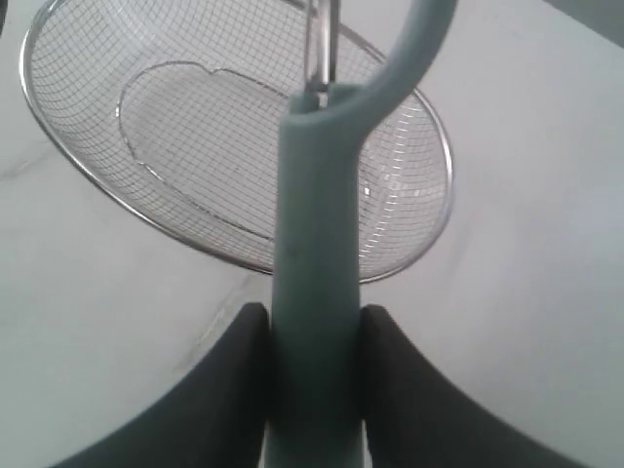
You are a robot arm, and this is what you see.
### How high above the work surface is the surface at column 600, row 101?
0.0 cm

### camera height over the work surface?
34.0 cm

